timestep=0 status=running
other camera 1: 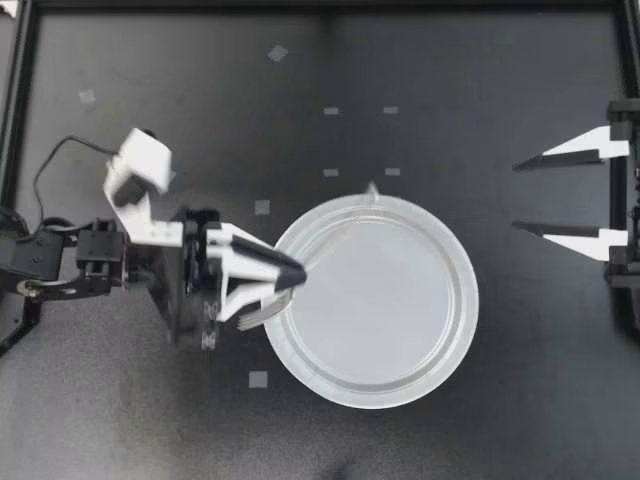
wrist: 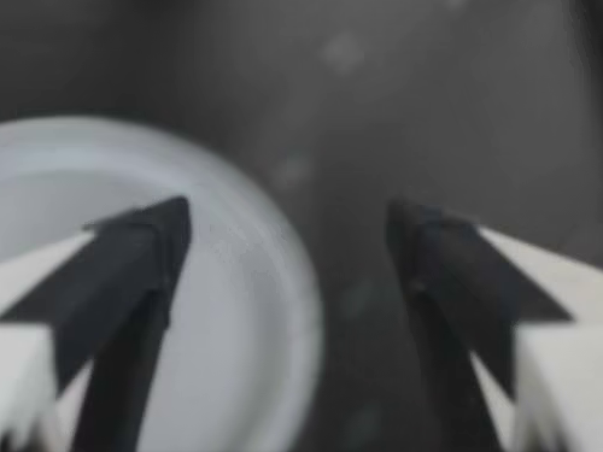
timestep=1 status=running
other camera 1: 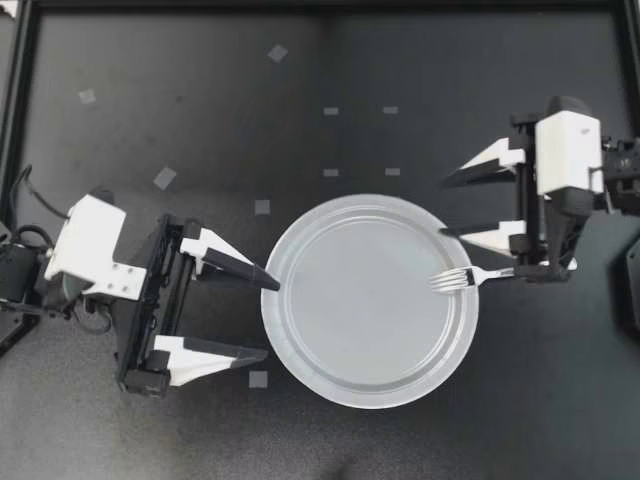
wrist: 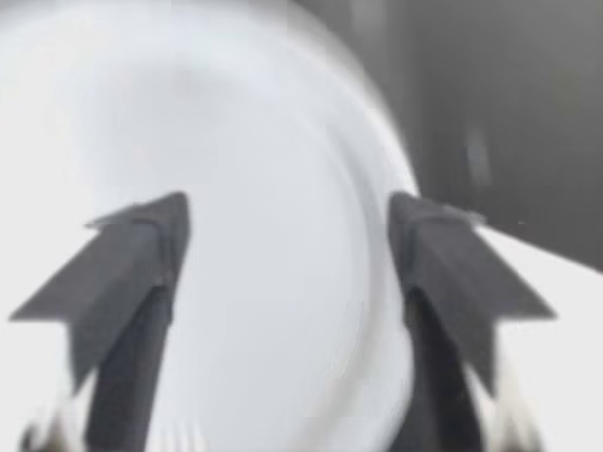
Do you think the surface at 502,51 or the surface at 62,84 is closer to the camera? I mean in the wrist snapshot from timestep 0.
surface at 62,84
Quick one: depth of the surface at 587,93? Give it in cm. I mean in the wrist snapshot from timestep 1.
38.8
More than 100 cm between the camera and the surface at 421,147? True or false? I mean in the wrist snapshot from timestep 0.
false
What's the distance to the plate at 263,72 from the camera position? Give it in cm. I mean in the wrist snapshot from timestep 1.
36.9
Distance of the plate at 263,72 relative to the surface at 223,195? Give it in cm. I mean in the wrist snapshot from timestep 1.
6.6
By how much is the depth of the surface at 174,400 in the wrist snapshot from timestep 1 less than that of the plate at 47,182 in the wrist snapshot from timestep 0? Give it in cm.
13.1
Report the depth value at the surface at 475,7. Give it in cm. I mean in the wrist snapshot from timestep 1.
39.6
